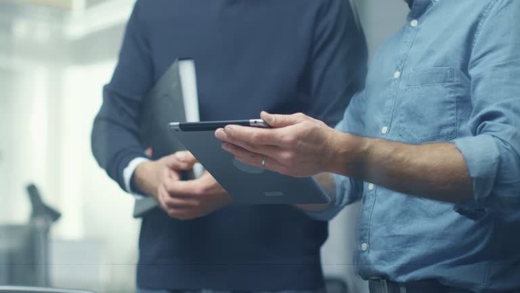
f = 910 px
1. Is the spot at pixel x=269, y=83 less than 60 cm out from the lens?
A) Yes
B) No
B)
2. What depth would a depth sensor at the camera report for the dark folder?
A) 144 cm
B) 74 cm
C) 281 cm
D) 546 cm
A)
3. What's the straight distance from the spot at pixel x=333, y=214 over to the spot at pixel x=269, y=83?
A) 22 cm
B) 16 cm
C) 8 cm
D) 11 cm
A)
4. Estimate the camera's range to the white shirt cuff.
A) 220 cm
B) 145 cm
B)
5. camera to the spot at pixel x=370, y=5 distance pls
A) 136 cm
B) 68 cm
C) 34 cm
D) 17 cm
A)
